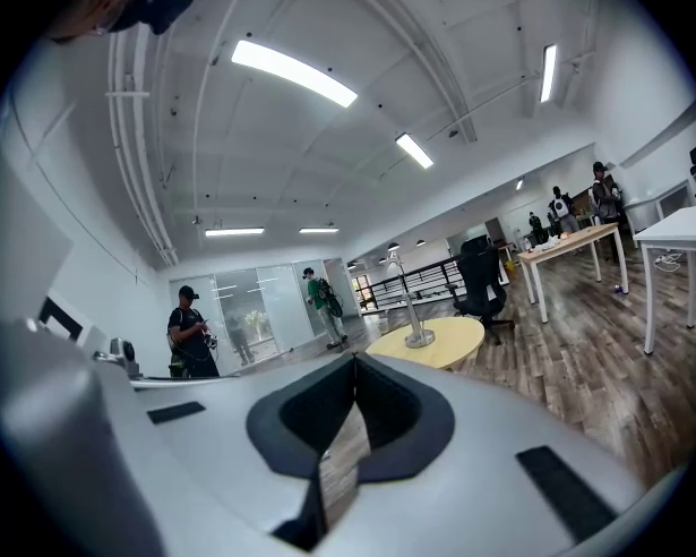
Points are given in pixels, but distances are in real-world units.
the point at x=286, y=177 to the point at x=340, y=277 dist: 3.93 meters
viewer distance to the point at x=430, y=210: 3.91 meters
farther of the point at x=247, y=139 and the point at x=286, y=177: the point at x=286, y=177
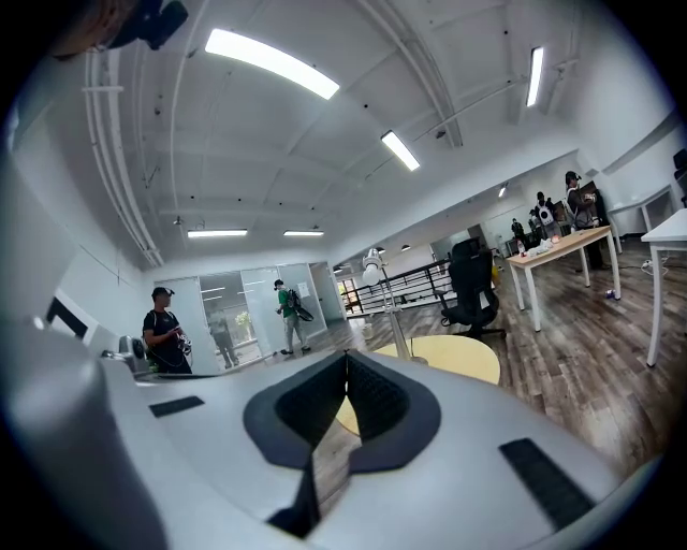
the point at x=316, y=239 to the point at x=322, y=243 dist: 0.32 meters
viewer distance to the point at x=316, y=239: 6.06 meters
farther of the point at x=322, y=243 and the point at x=342, y=196: the point at x=322, y=243
